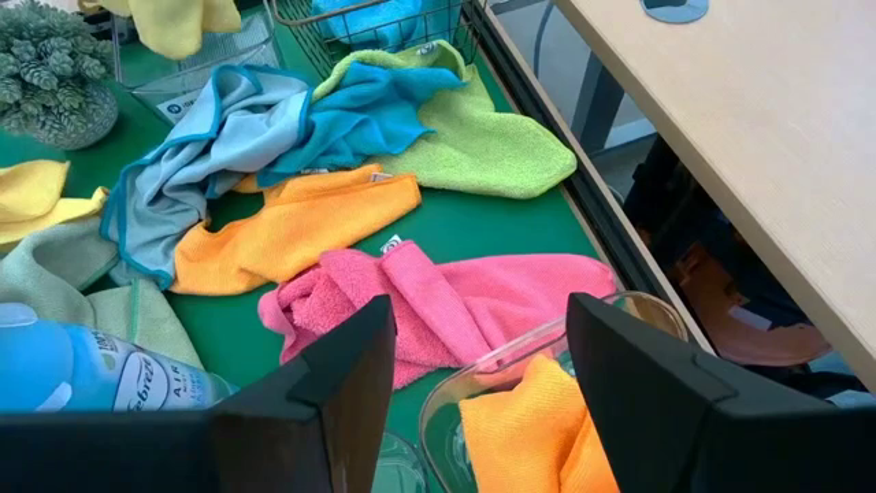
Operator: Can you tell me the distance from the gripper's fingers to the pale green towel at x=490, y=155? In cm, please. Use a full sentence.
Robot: Measured from the fingertips, the pale green towel at x=490, y=155 is 35.8 centimetres away.
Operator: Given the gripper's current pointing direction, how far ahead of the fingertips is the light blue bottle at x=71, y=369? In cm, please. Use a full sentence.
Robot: The along-axis distance from the fingertips to the light blue bottle at x=71, y=369 works out to 7.7 centimetres.
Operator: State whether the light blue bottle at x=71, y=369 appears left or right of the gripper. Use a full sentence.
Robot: For alignment with the light blue bottle at x=71, y=369, the direction of travel is left.
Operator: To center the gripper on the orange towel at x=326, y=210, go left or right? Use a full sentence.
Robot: With respect to the fingers, the orange towel at x=326, y=210 is located on the left.
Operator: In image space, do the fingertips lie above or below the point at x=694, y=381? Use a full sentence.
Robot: In the frame, the fingertips are above the point at x=694, y=381.
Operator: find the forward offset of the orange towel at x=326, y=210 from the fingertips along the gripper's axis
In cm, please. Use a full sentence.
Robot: The gripper's remaining advance to be level with the orange towel at x=326, y=210 is 29.8 centimetres.
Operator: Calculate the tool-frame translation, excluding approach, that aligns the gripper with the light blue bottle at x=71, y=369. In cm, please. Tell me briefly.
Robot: It's 18.2 centimetres left and 7.1 centimetres down.
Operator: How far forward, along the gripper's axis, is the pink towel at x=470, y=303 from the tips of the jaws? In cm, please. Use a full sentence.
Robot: Looking down the gripper's axis, the fingertips are behind the pink towel at x=470, y=303 by 22.5 centimetres.
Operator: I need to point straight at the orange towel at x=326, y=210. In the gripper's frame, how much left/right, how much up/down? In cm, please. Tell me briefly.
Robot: Move the gripper 11.2 centimetres left and 5.7 centimetres down.
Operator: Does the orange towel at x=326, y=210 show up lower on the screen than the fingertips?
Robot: No.
